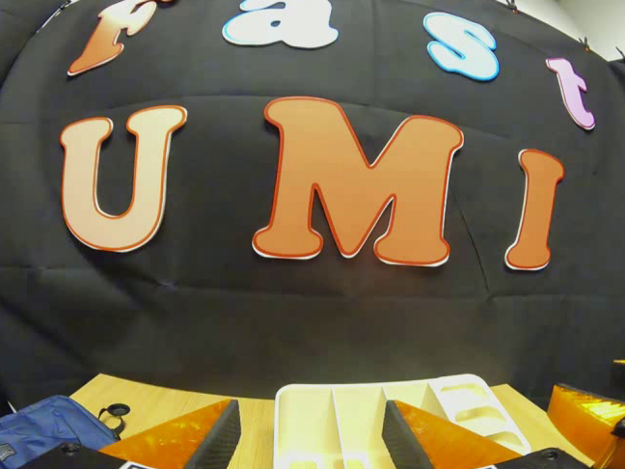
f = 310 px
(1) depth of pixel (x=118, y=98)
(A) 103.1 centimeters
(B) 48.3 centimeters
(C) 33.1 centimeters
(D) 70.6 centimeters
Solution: B
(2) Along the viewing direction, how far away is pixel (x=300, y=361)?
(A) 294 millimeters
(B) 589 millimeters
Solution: B
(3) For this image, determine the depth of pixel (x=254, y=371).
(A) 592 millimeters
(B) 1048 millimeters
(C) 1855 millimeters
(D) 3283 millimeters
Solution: A
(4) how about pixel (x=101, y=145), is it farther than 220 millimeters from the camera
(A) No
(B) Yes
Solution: B
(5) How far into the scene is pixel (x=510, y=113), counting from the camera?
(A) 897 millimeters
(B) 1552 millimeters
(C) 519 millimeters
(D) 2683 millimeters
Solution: C
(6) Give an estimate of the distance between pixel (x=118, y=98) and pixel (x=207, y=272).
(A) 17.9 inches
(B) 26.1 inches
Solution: A
